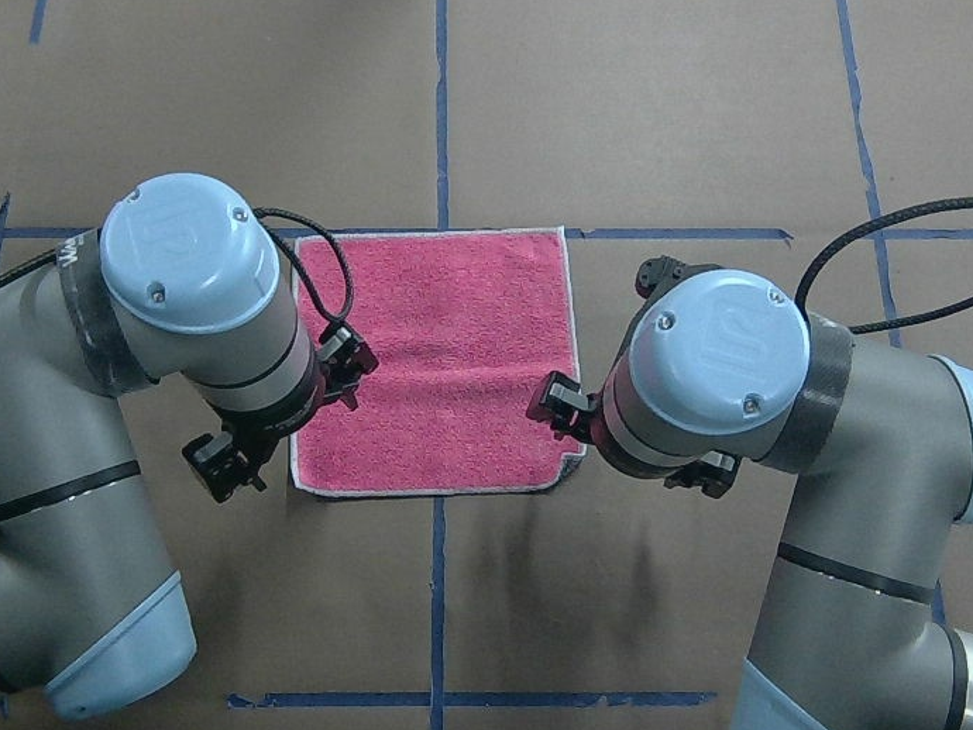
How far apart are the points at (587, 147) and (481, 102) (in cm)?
11.1
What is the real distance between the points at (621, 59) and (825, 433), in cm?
59.5
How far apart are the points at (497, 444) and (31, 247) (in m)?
0.457
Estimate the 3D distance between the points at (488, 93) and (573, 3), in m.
0.137
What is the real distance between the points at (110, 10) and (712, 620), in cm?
80.2
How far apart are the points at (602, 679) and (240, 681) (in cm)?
28.0
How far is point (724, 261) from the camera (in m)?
0.892
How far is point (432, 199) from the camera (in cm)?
91.0
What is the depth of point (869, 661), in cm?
46.2
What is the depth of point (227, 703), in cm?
75.6
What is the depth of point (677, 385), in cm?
45.5
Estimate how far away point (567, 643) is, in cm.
76.9
